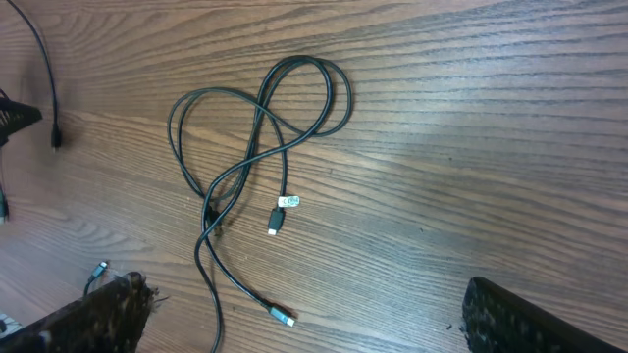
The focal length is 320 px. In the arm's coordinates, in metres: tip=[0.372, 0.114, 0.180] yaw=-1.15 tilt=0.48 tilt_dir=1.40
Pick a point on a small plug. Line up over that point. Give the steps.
Small plug: at (276, 221)
Where the gripper would land: (402, 183)
Error right in the picture: about -0.117 m
Error up in the picture: about -0.047 m
Picture right, in the arm's axes = (cos(yaw), sin(yaw)) = (cos(-1.15), sin(-1.15)) = (0.408, -0.913)
Picture up, in the arm's axes = (-sin(yaw), cos(yaw)) = (0.913, 0.408)
Move = error right * picture right + error up * picture up = -0.117 * (0.408, -0.913) + (-0.047) * (0.913, 0.408) = (-0.091, 0.088) m
Goal = tip + move = (0.372, 0.114) + (-0.091, 0.088) = (0.281, 0.202) m
Distance to move = sqrt((-0.091)^2 + 0.088^2) = 0.127 m
Lined up to begin with (within 0.02 m)? 0.127 >= 0.02, so no
